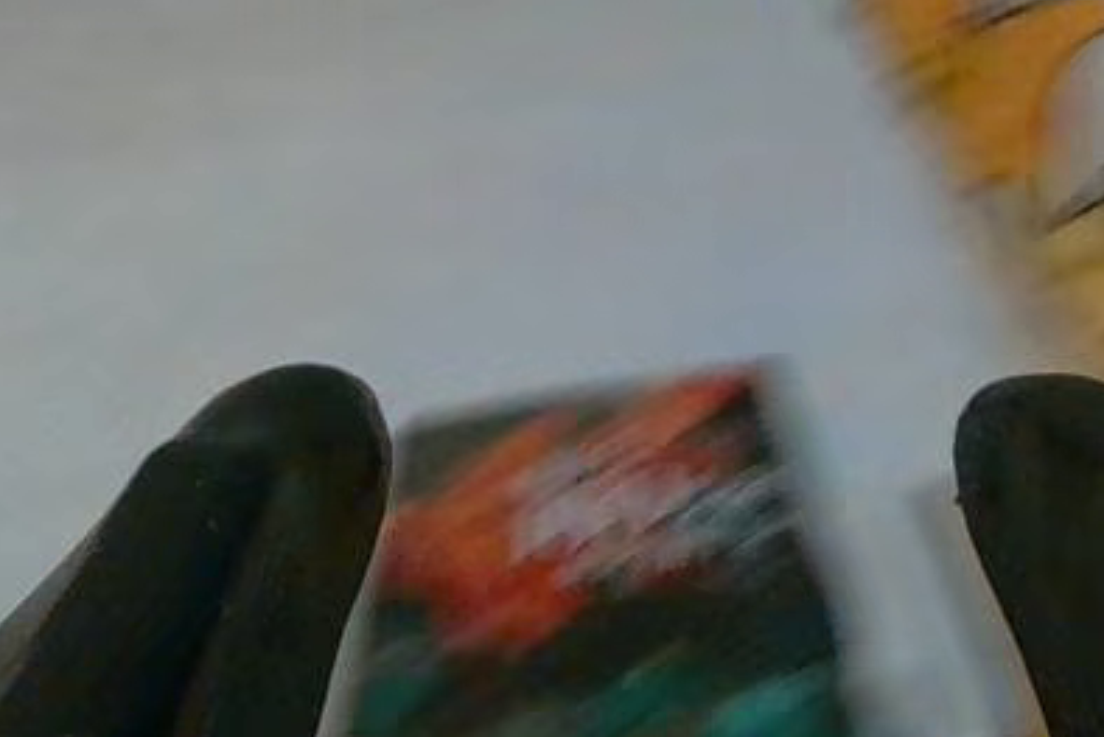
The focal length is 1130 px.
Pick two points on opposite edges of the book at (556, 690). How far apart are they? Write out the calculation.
True size ≈ 13.0 cm
Edge pixels: (351, 728), (833, 640)
Apparent size = √((833 − 351)² + (728 − 640)²) = 490 px
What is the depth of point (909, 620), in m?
0.303
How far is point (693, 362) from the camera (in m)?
0.445
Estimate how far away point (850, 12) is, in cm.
80.7
